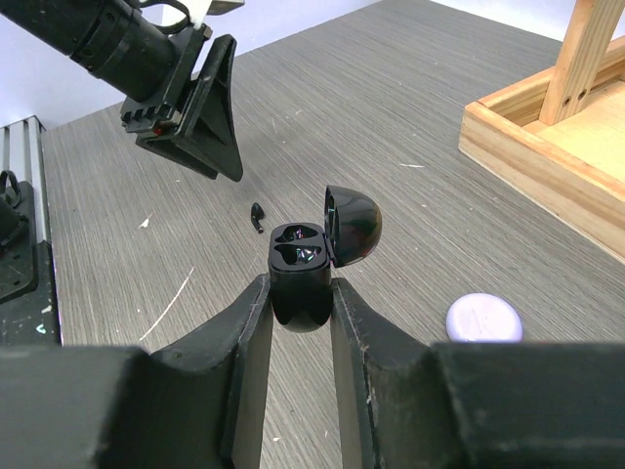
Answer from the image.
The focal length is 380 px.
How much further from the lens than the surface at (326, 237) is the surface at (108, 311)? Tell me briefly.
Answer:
That's about 212 mm.
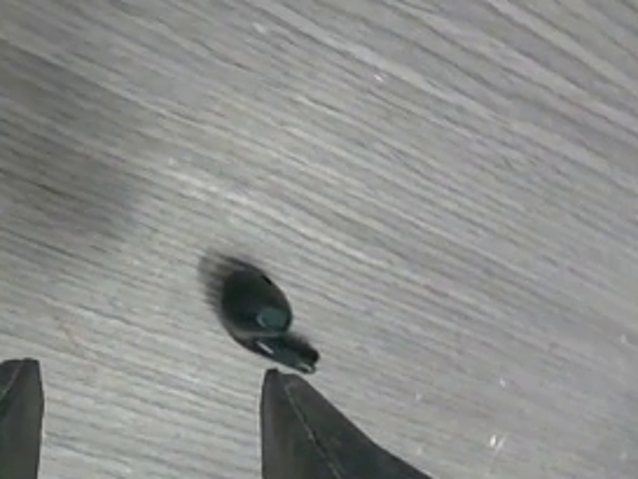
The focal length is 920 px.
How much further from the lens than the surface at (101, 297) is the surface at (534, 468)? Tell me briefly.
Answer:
That's about 72 mm.
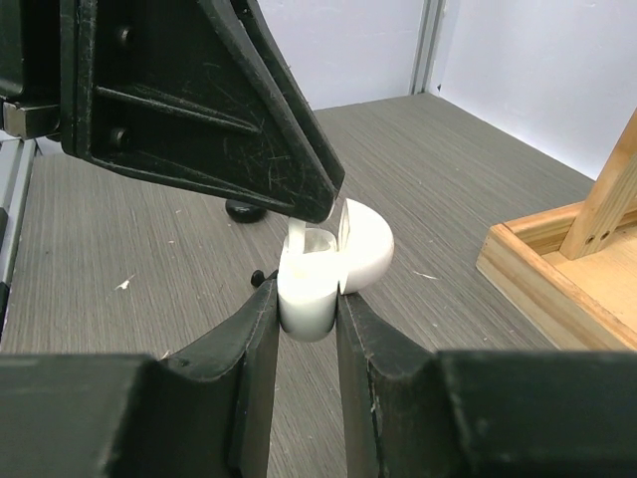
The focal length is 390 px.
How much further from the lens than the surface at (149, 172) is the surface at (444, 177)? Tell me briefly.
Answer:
That's about 404 mm.
